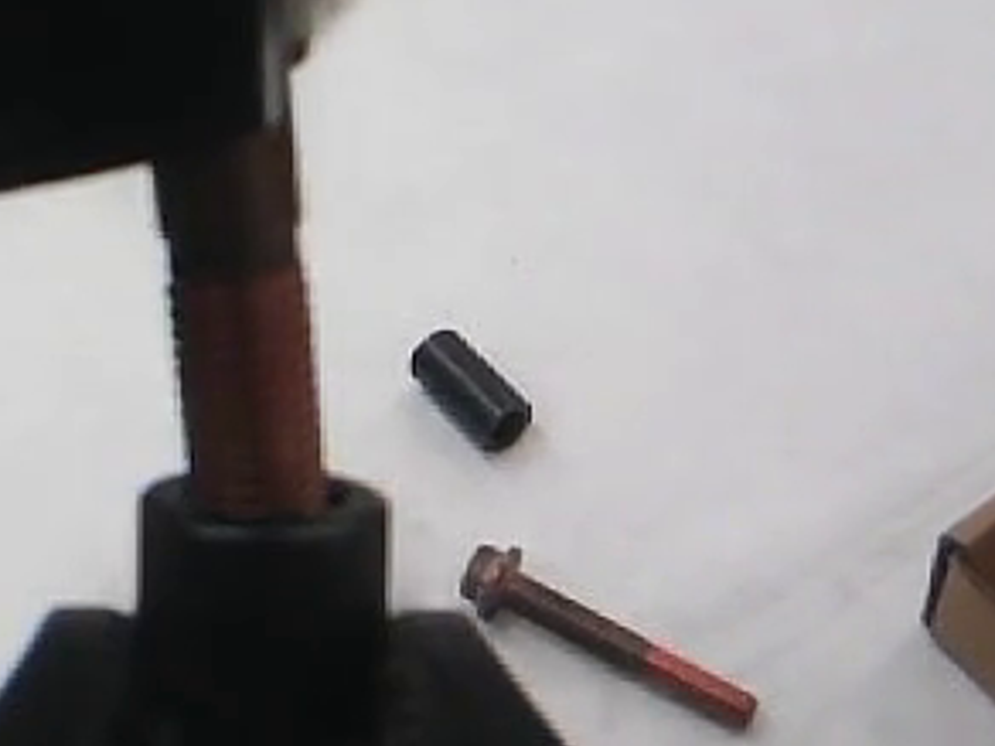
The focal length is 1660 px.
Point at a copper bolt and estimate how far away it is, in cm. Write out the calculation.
Location: (495, 584)
Opposite edges: (469, 570), (756, 697)
Span in the image = sqrt((756 - 469)^2 + (697 - 570)^2) = 314 px
Physical span ≈ 7.2 cm
Distance = focal length * physical span / span in the image = 1660 * 7.2 / 314 = 38.1 cm
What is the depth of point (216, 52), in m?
0.091
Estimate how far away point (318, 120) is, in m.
0.548
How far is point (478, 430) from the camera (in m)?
0.448
